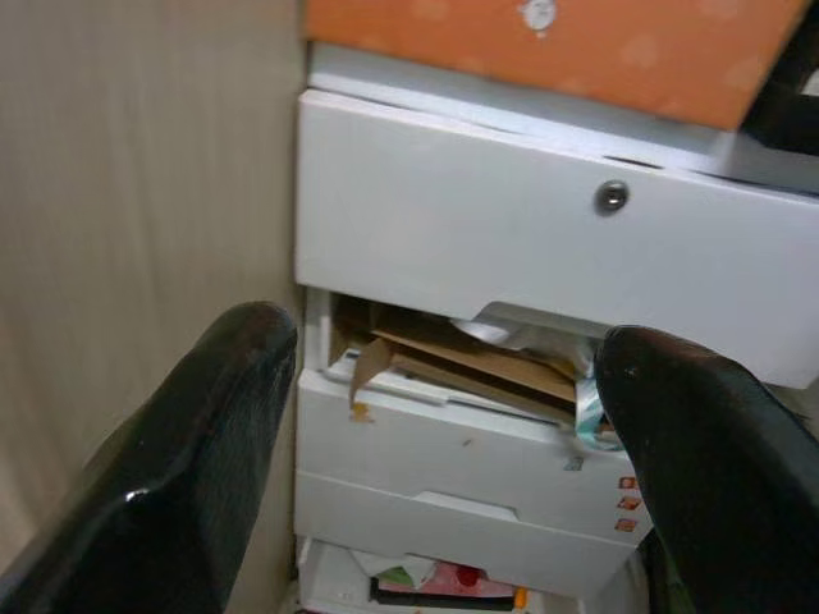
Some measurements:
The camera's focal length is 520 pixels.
Prompt: How wide should I open the fingers to get around the round lock located at (612, 195)?
Response: I'd put it at 0.8in.

Prompt: Let me know the depth of the round lock located at (612, 195).
Response: About 13.9in.

